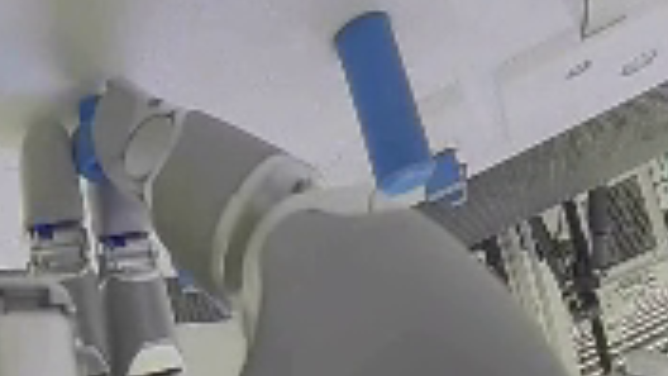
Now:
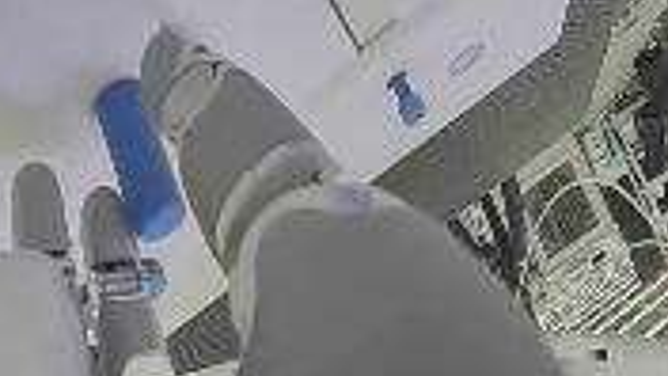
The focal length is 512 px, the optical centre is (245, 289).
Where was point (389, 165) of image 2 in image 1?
[525, 148]
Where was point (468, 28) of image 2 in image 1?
[645, 37]
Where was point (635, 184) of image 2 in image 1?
out of view
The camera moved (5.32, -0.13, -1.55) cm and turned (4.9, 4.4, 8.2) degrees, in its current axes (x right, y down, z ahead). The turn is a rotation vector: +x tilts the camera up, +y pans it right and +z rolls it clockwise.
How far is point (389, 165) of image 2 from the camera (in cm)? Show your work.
Same point in image 1: (525, 148)
Lens distortion: too large to triangulate
Depth ≈ 35.3 cm
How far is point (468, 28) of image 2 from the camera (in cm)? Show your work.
Same point in image 1: (645, 37)
Lens distortion: too large to triangulate
Depth ≈ 23.4 cm
